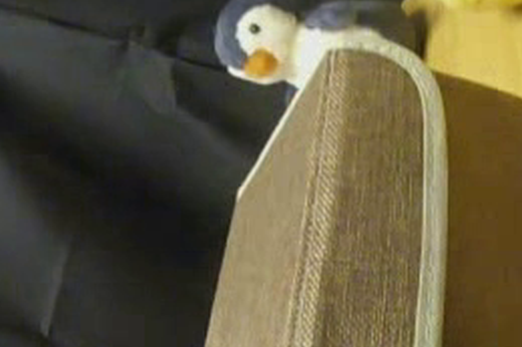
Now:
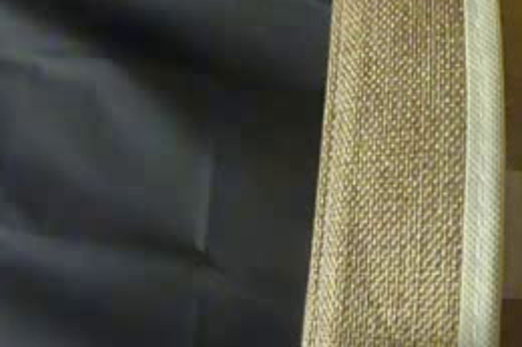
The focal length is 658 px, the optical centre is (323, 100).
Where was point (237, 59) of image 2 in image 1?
[110, 161]
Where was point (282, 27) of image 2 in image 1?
[157, 139]
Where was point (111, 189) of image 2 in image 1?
out of view
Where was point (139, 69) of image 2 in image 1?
[5, 147]
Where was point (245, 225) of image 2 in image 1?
[81, 316]
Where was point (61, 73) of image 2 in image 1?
out of view
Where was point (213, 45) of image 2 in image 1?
[81, 137]
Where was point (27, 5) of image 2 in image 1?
out of view
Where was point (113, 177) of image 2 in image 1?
out of view
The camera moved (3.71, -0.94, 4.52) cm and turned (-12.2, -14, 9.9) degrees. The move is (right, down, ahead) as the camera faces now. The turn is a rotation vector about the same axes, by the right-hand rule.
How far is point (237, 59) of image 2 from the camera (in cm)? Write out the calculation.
Same point in image 1: (110, 161)
Lens distortion: too large to triangulate
Depth ≈ 104.3 cm
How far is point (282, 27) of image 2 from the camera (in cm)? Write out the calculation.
Same point in image 1: (157, 139)
Lens distortion: too large to triangulate
Depth ≈ 105.5 cm
